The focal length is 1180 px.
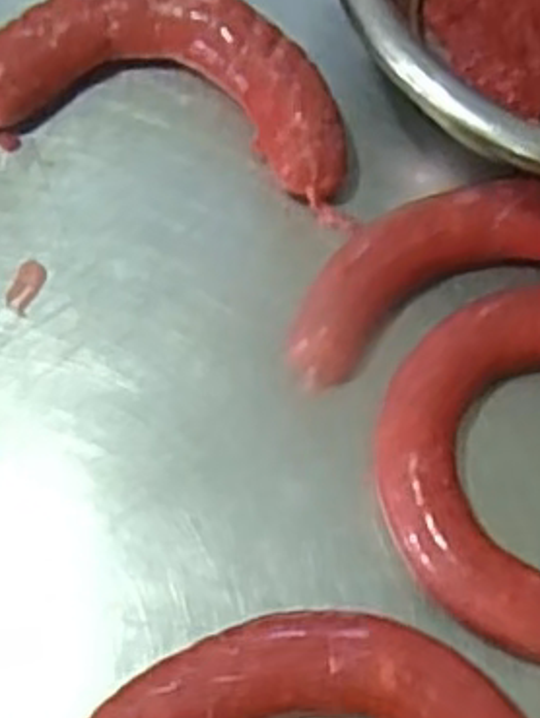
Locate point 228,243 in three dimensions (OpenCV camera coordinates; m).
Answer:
(-0.022, -0.060, 0.613)

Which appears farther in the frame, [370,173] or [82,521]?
[370,173]

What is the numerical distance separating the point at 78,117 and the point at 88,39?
0.041m

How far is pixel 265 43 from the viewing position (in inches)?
24.19

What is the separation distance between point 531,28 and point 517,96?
0.034 metres

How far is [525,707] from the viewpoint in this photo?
548 mm

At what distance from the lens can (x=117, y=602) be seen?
0.570m

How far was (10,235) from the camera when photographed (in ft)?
2.015

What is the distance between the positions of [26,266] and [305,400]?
0.161m

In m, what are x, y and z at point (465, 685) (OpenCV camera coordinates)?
(0.085, 0.142, 0.510)

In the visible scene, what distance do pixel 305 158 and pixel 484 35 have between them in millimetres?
122

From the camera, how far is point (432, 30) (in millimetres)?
653

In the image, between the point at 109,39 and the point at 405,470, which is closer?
the point at 405,470

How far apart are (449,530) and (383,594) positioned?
0.049 metres

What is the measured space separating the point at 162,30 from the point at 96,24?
0.034 metres

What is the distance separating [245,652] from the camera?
51.1 cm

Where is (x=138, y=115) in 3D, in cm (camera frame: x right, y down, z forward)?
(-7.1, -13.1, 63.6)

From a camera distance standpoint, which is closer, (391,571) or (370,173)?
(391,571)

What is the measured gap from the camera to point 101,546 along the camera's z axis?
57.8 cm

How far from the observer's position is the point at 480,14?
0.641 metres

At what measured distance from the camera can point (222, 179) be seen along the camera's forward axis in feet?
2.063
